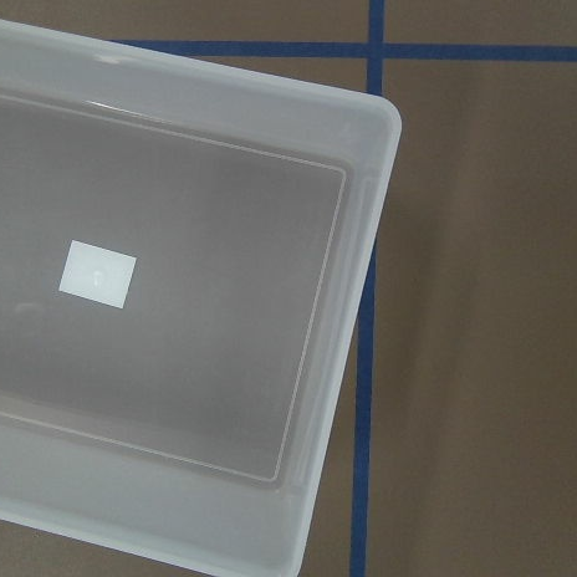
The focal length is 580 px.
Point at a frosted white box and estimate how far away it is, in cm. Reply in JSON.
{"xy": [152, 424], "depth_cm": 38.2}
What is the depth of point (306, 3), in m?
0.38
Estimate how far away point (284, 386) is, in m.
0.38
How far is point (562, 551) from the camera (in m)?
0.36
